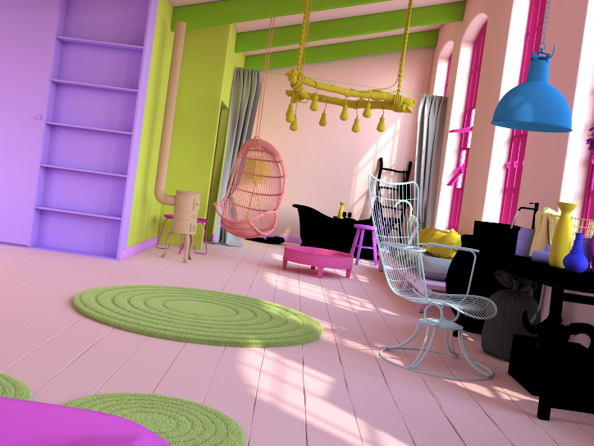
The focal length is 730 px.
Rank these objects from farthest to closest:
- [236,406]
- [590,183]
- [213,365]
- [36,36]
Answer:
[36,36] → [590,183] → [213,365] → [236,406]

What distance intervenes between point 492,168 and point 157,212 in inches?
172

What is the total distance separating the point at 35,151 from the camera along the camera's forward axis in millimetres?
7783

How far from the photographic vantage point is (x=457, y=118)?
10995 mm

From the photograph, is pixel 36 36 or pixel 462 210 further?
pixel 462 210

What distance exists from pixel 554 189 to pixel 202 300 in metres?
3.10

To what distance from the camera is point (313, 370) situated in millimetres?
4439

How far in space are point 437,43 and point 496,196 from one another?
5.27 metres

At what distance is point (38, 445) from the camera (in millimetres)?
1767

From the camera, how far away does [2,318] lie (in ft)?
15.0

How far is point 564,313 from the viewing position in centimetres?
574

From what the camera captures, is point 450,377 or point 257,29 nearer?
point 450,377

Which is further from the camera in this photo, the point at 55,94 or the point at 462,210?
the point at 462,210

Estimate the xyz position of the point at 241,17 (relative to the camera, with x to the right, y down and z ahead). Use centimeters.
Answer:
(-69, -255, 894)

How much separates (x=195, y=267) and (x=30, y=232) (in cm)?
186

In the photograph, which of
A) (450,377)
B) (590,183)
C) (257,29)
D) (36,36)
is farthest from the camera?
(257,29)

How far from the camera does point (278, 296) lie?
275 inches

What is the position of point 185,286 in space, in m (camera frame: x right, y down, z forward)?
(-1.06, 0.60, 6.83)

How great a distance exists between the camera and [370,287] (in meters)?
8.60

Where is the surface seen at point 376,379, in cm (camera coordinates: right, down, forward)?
(47, 94, 443)

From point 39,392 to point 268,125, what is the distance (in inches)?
404

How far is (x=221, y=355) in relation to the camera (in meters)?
4.45

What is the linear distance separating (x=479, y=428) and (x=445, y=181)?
7.57 metres
